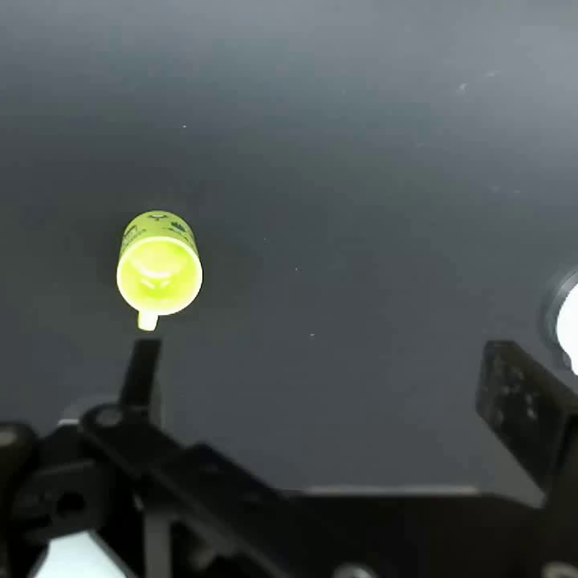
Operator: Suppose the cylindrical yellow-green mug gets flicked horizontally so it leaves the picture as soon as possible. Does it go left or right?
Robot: left
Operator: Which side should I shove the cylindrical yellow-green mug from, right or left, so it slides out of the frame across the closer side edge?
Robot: right
